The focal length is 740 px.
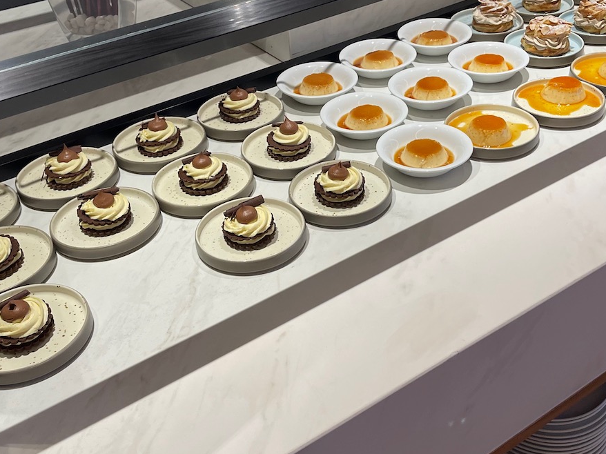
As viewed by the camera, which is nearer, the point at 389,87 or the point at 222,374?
the point at 222,374

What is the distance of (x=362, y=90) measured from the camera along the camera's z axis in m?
1.62

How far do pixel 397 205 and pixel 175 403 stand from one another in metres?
0.53

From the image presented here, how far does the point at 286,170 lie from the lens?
4.52ft

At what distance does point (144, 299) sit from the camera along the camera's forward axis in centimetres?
117

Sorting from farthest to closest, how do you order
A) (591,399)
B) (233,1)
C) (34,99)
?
1. (591,399)
2. (233,1)
3. (34,99)

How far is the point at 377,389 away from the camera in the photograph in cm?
101

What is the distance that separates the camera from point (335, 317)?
1.13 m

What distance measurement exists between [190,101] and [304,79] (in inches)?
9.9

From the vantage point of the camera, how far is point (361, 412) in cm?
99

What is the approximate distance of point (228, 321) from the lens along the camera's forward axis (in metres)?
1.13

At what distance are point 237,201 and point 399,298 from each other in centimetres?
35

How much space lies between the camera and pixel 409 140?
1.42 metres

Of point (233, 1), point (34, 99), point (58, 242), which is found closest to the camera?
point (34, 99)

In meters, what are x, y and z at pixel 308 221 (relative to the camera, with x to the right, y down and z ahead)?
(0.01, -0.01, 1.29)

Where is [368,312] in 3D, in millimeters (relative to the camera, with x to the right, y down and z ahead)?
(100, 129, 1127)

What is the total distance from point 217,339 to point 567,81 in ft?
3.04

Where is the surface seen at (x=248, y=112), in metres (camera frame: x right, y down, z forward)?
(-0.11, -0.24, 1.51)

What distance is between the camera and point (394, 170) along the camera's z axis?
4.50ft

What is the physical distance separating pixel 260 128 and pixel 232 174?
0.15m

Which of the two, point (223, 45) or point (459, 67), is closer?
point (223, 45)

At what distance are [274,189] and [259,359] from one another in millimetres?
391

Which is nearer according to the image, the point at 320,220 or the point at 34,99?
the point at 34,99
